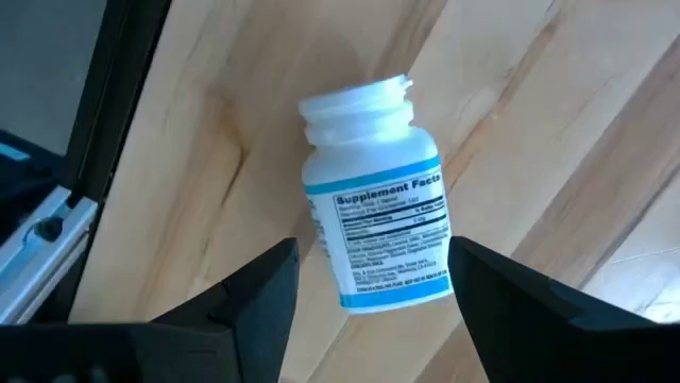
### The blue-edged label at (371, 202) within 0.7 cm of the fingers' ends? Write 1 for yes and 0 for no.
0

